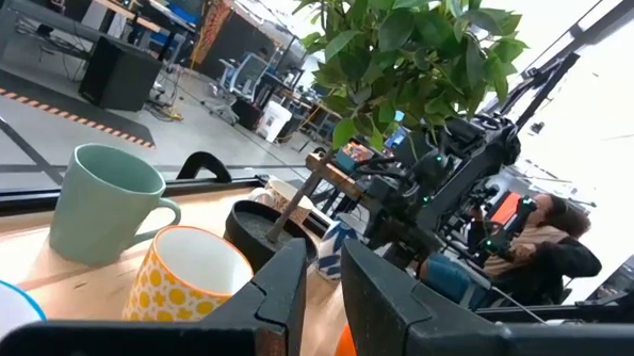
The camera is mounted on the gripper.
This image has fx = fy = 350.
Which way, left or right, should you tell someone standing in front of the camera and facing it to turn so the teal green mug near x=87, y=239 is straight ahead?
right
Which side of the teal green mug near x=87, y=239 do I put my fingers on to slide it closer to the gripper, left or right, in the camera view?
left
